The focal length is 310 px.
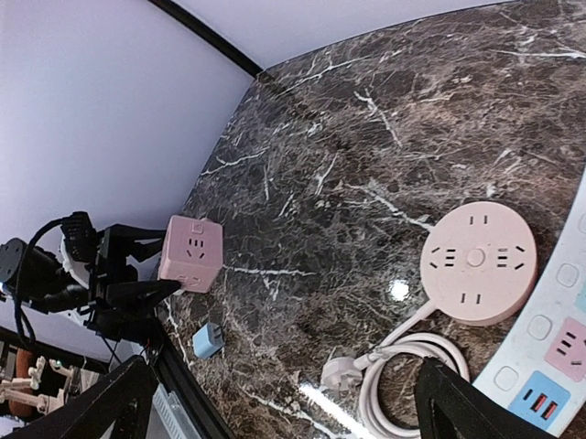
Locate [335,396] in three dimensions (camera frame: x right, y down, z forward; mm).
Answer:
(51, 177, 280)

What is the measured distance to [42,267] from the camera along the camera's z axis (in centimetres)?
28.7

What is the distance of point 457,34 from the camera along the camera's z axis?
0.356m

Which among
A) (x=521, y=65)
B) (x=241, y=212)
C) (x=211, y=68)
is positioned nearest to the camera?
(x=521, y=65)

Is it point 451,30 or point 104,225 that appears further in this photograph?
point 104,225

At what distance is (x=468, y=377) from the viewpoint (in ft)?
0.646

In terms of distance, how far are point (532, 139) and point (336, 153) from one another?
26.9cm

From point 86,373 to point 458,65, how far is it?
1.401 metres

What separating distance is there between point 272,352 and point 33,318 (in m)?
0.705

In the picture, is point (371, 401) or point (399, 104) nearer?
point (371, 401)

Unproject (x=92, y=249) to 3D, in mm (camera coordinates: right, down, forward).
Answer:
(-202, 30, 286)

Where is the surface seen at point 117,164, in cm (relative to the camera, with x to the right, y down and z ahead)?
(-43.4, -14.7, 73.0)

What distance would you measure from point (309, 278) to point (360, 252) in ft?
0.246

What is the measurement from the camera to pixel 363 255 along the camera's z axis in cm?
33.6

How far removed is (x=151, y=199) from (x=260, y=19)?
549mm

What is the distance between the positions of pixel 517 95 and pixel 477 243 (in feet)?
0.618

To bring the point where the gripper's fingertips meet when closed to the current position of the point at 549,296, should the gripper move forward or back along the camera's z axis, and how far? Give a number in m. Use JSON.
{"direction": "forward", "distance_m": 0.067}

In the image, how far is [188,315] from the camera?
55.0 centimetres

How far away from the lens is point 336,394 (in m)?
0.280

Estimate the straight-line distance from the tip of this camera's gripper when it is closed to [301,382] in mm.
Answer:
257

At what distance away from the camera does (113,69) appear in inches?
26.52

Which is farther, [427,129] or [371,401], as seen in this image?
[427,129]

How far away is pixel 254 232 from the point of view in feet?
1.660

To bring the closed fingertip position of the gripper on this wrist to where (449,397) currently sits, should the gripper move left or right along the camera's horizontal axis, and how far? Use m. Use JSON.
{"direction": "right", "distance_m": 0.046}

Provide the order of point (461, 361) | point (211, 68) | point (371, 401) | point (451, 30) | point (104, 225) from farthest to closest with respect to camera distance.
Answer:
point (211, 68) → point (104, 225) → point (451, 30) → point (371, 401) → point (461, 361)

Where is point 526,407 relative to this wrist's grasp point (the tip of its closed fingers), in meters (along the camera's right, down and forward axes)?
(0.159, 0.071, 0.045)

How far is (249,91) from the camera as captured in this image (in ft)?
2.726
